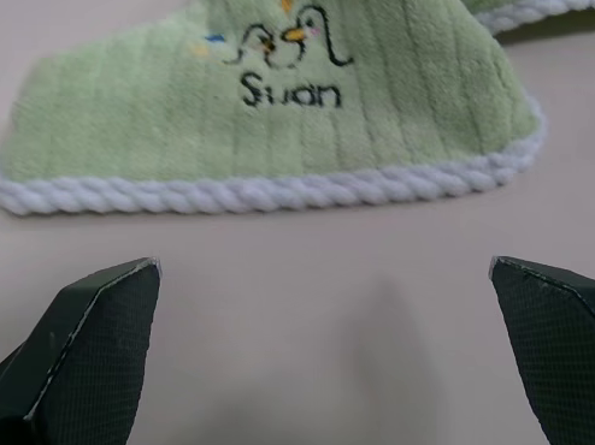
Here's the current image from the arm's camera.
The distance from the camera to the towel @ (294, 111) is 171 mm.
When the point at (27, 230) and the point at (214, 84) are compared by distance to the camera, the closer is the point at (27, 230).
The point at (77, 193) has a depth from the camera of 152 mm.
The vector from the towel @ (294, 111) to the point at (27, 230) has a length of 98 mm.
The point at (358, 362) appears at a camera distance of 119 mm.
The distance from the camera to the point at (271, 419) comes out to 109 mm.
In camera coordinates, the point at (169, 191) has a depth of 153 mm.
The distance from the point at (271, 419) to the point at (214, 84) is 118 mm.
